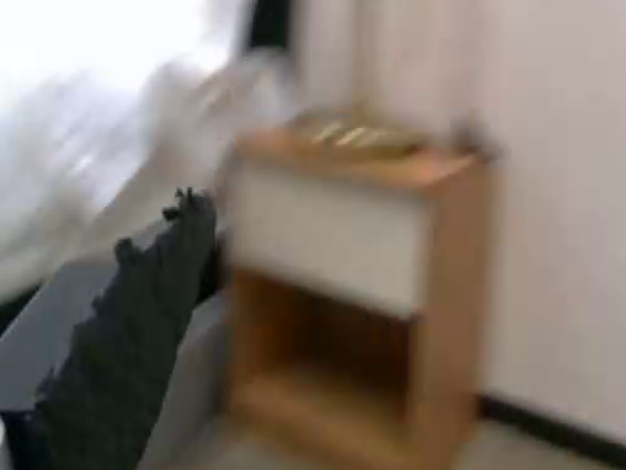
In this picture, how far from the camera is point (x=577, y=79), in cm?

About 103.0cm.

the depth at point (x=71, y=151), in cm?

About 83.4cm.

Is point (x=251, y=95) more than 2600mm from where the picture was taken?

No.

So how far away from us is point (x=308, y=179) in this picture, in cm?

About 98.2cm.

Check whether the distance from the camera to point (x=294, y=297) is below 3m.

Yes.

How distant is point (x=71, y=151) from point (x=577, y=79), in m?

About 0.826m.

